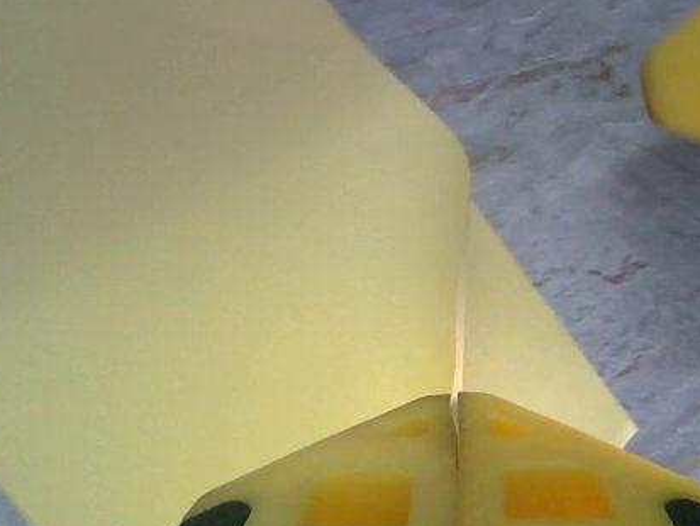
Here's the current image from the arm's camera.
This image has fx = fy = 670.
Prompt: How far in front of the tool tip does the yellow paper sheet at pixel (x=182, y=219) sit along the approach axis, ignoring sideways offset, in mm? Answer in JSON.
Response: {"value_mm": 41}

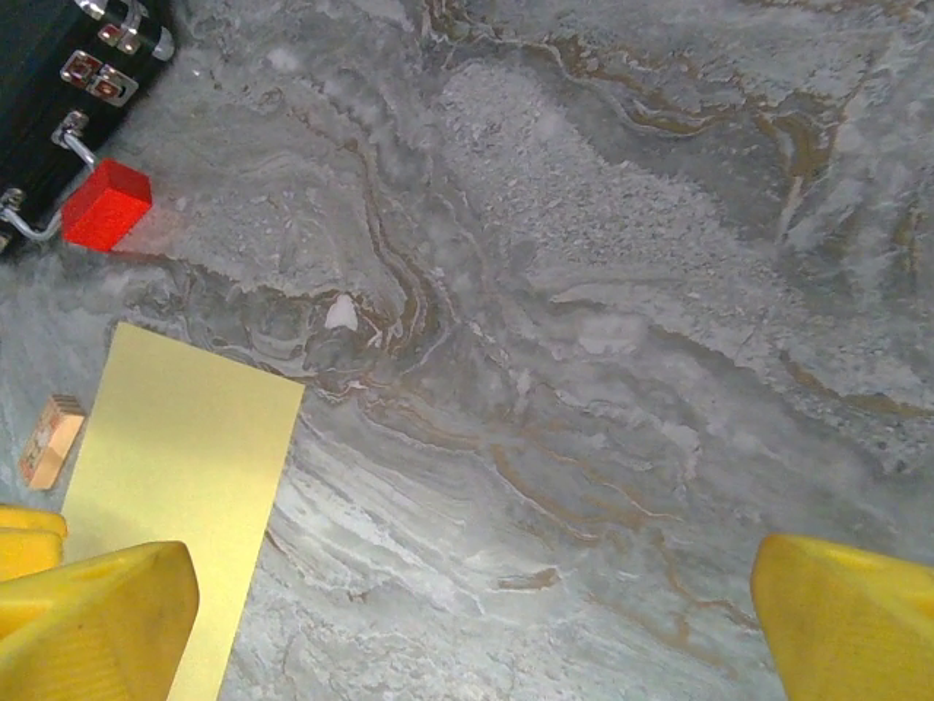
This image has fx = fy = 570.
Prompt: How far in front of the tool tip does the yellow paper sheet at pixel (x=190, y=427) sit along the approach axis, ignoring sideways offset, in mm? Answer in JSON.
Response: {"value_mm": 205}

